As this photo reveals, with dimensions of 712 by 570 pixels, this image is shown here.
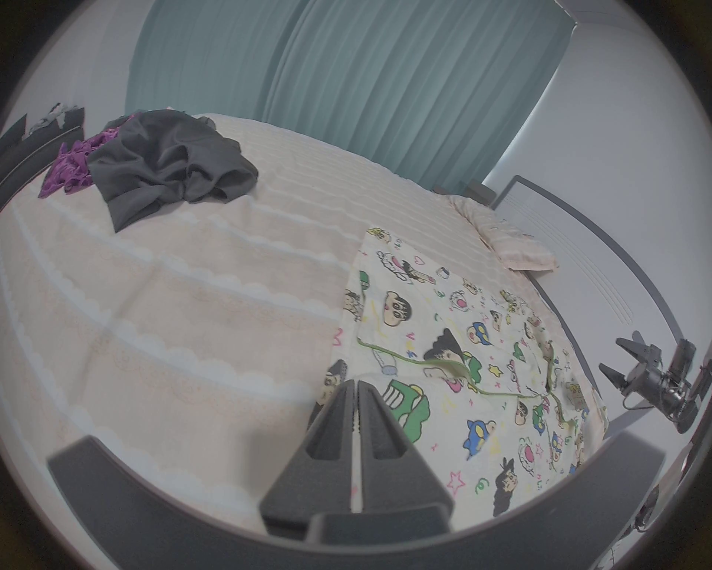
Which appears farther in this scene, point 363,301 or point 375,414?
point 363,301

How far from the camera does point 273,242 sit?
21.5cm

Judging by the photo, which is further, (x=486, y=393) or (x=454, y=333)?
(x=454, y=333)

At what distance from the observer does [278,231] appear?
0.233 meters

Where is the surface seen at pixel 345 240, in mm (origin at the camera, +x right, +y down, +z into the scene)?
(-14, -66, 278)

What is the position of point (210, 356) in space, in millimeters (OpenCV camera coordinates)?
(-103, 51, 112)

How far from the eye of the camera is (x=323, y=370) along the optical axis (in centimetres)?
14.1

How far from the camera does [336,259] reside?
24.0 cm

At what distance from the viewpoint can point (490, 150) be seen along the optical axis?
1.144 m

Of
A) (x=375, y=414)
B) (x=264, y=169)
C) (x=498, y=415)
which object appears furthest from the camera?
(x=264, y=169)

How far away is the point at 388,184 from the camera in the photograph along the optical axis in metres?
0.690

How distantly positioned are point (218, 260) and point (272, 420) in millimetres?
152

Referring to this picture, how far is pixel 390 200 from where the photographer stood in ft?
1.787

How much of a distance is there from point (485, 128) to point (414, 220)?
1.413m

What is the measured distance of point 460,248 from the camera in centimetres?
51.3

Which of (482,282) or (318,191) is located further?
(482,282)

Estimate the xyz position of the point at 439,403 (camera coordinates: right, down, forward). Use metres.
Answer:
(0.078, 0.109, 0.151)

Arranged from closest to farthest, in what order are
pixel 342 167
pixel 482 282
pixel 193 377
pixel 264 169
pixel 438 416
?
pixel 193 377
pixel 438 416
pixel 264 169
pixel 482 282
pixel 342 167

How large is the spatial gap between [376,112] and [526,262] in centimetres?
125.5

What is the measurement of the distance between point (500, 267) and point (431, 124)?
1143 millimetres

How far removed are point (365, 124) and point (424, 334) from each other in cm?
142.1

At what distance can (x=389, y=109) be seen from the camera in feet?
3.218

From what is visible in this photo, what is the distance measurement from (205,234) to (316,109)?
4.487 feet
